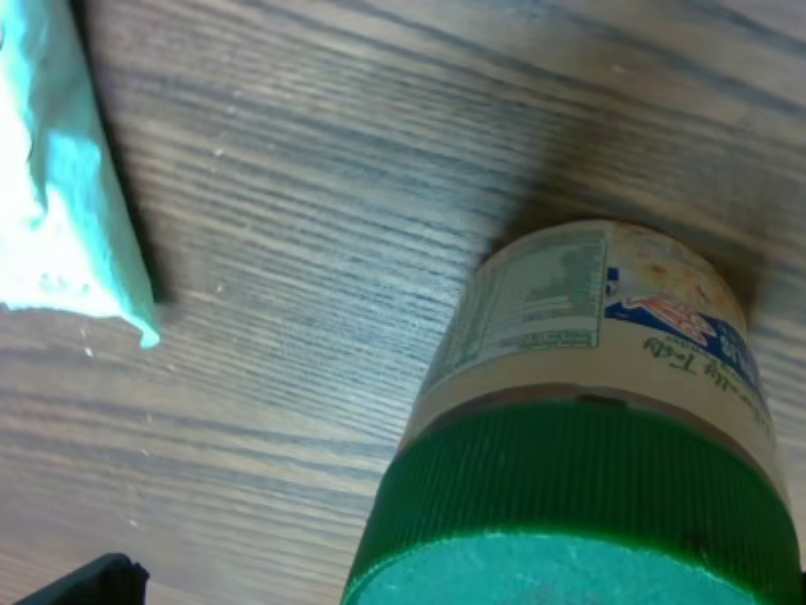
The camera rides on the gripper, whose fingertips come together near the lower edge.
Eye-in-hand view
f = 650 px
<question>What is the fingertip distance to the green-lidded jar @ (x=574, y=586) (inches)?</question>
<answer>0.8 in</answer>
